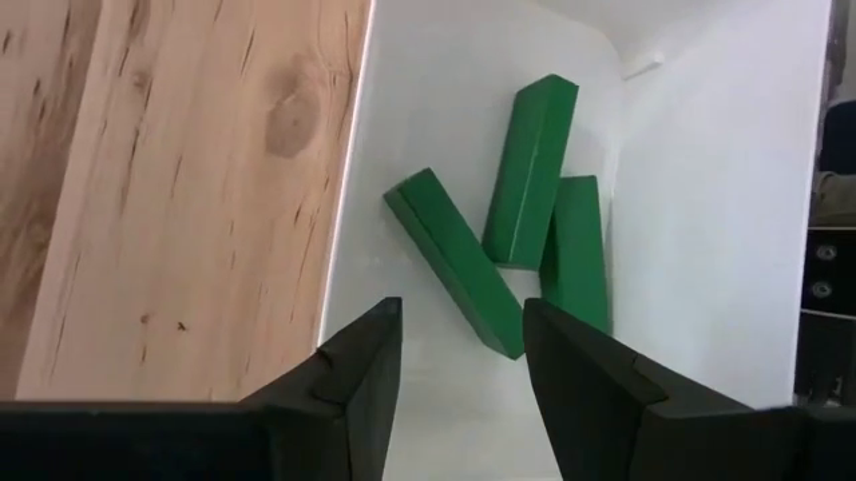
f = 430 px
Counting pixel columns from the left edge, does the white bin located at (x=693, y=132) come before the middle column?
no

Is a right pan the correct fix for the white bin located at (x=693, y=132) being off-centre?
yes

